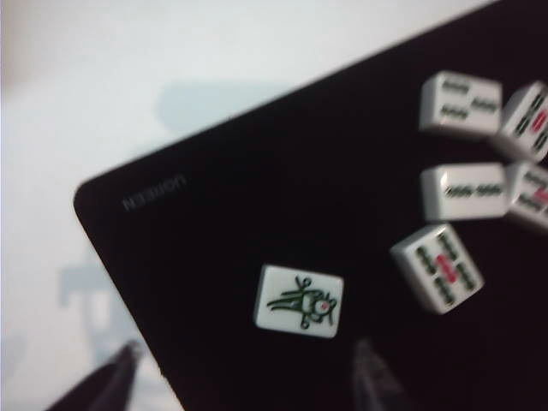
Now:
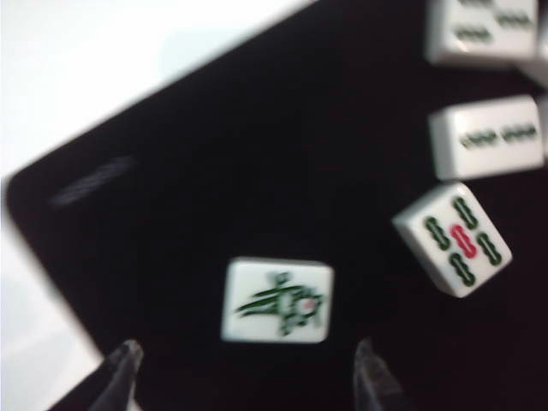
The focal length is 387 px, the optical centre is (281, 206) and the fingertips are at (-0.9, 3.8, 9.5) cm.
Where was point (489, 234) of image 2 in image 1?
[467, 264]
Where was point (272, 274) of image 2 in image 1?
[297, 279]
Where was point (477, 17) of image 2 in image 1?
[456, 100]
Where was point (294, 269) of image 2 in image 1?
[314, 277]
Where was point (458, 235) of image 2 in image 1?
[442, 264]
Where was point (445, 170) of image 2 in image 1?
[433, 213]
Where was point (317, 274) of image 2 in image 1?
[331, 282]
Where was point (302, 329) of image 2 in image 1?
[319, 325]
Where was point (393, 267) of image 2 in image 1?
[389, 287]
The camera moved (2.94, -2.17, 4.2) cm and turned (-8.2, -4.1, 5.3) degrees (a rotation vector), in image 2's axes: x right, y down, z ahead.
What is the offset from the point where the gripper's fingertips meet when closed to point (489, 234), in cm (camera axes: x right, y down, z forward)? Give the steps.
Match in image 1: (467, 264)
Lens distortion: small
Corrected for the turn = (467, 264) rotated by (8.2, 4.1, -5.3) degrees = (503, 190)
Parallax in y = 190 - 234 = -44 px
Pixels from centre = 190 - 206 = -16 px
Depth = (focal length * move down - pixels from centre * move ahead) / parallax = (387 * (-2.17) - (-16) * 4.2) / (-44) = (-839.79 - (-67.2)) / (-44) = -772.59 / (-44) = 17.6 cm
Right of the camera = (x - centre x) * depth / focal length = (489 - 281) * 17.6 / 387 = 9.5 cm
Down from the camera = (y - centre y) * depth / focal length = (234 - 206) * 17.6 / 387 = 1.3 cm
From the fingertips = (right, down, depth) - fingertips = (9.5, 1.3, 17.6) - (-0.9, 3.8, 9.5) = (10.4, -2.5, 8.1) cm
Between the fingers? no
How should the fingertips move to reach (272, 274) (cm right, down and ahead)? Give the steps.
Match in image 1: (297, 279)
Lens distortion: small
Corrected for the turn = (297, 279) rotated by (8.2, 4.1, -5.3) degrees = (328, 220)
Parallax in x = 328 - 272 = 56 px
Pixels from centre = 328 - 281 = 47 px
Depth = (focal length * move right - pixels from centre * move ahead) / parallax = (387 * 2.94 - 47 * 4.2) / 56 = (1137.78 - 197.4) / 56 = 940.38 / 56 = 16.8 cm
Right of the camera = (x - centre x) * depth / focal length = (272 - 281) * 16.8 / 387 = -0.4 cm
Down from the camera = (y - centre y) * depth / focal length = (274 - 206) * 16.8 / 387 = 3.0 cm
From the fingertips = (right, down, depth) - fingertips = (-0.4, 3.0, 16.8) - (-0.9, 3.8, 9.5) = (0.5, -0.8, 7.3) cm
Between the fingers? no
